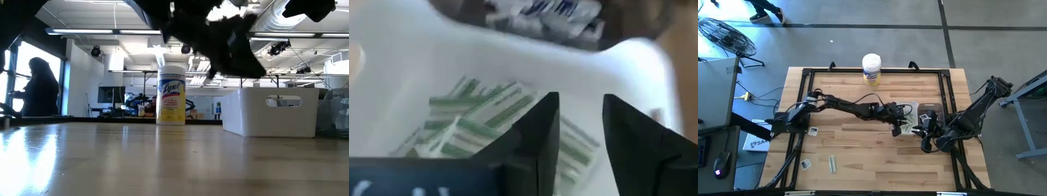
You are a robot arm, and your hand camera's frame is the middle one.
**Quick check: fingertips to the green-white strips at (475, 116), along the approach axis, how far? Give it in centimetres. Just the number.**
8

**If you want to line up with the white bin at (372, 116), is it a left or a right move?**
left

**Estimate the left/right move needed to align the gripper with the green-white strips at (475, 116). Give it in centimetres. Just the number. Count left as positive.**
+8

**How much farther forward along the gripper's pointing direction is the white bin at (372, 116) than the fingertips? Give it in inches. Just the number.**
2

